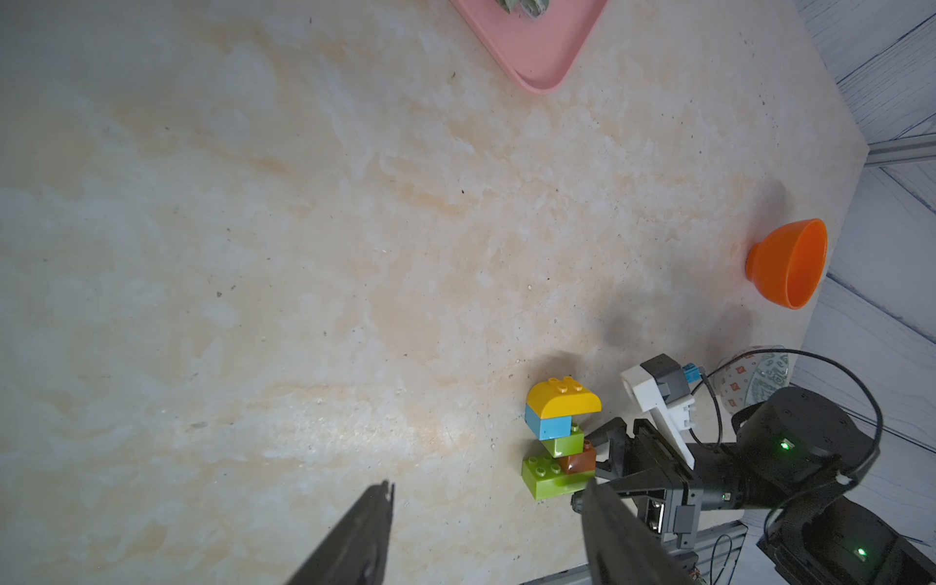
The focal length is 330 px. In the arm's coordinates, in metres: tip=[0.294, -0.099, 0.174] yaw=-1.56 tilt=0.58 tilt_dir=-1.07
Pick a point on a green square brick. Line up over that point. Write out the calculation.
Green square brick: pixel (567, 445)
Spot straight below the gripper: (364, 339)
Gap right in the image ~ 0.173 m
Gap up in the image ~ -0.118 m
Image right, in the arm's axes = (cos(yaw), sin(yaw)) = (cos(-1.56), sin(-1.56)) = (0.011, -1.000)
Image up, in the arm's axes = (-sin(yaw), cos(yaw)) = (1.000, 0.011)
Move = gap right * image right + gap up * image up = 0.173 * (0.011, -1.000) + (-0.118) * (1.000, 0.011) = (-0.116, -0.174) m
New position = tip + move = (0.294, -0.099) + (-0.116, -0.174) = (0.178, -0.273) m
Distance to move = sqrt((-0.116)**2 + (-0.174)**2) = 0.209 m
Already lined up (within 0.02 m)? 0.209 >= 0.02, so no
